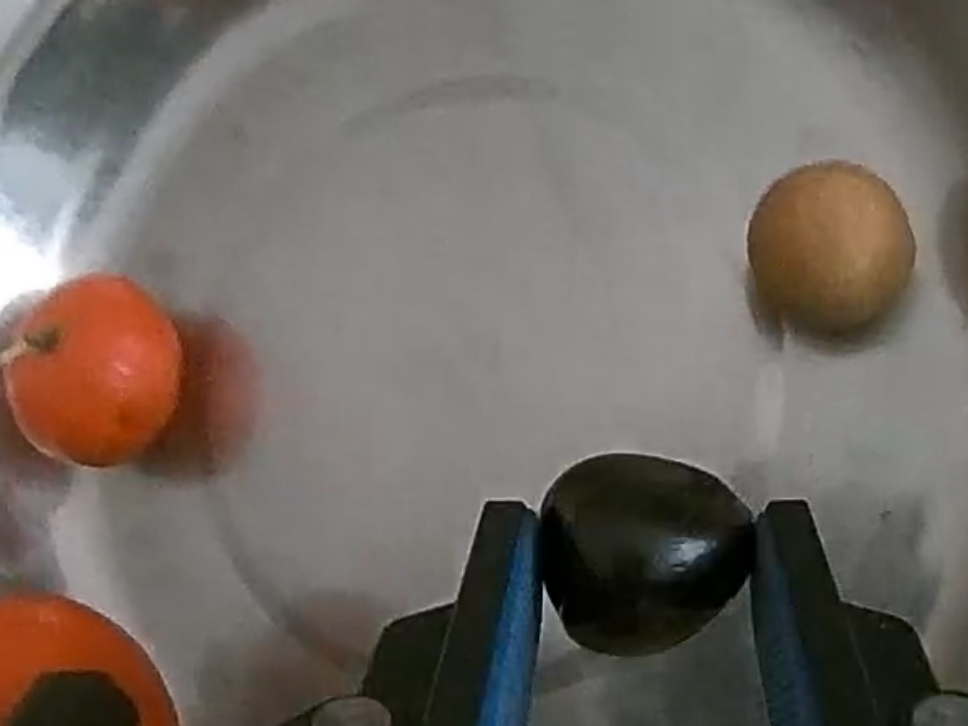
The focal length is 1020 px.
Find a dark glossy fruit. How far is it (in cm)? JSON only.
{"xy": [646, 571], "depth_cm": 11.2}
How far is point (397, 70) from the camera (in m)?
0.193
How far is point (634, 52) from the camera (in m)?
0.182
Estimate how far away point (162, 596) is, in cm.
17.4
